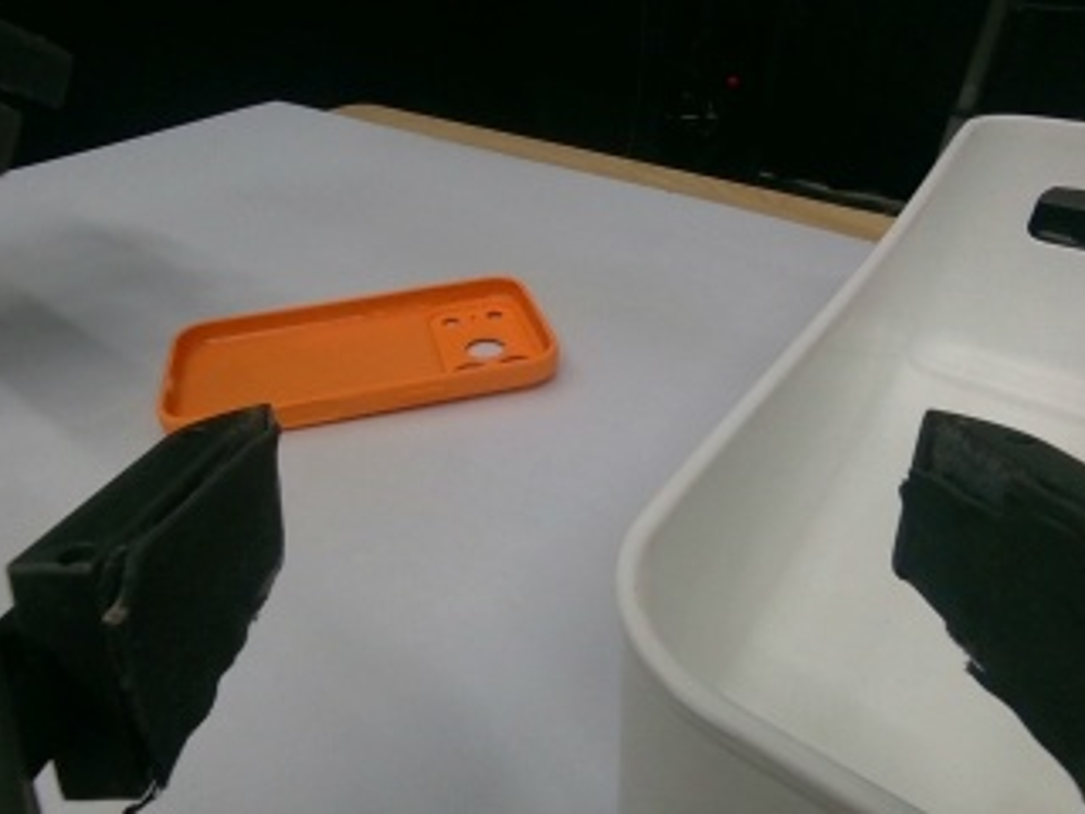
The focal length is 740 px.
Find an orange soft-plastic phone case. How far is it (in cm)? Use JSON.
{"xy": [422, 347], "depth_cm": 31.5}
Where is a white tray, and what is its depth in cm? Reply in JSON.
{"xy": [808, 707], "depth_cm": 17.7}
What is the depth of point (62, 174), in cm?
50.6
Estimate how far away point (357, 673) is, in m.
0.190
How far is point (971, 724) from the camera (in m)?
0.172
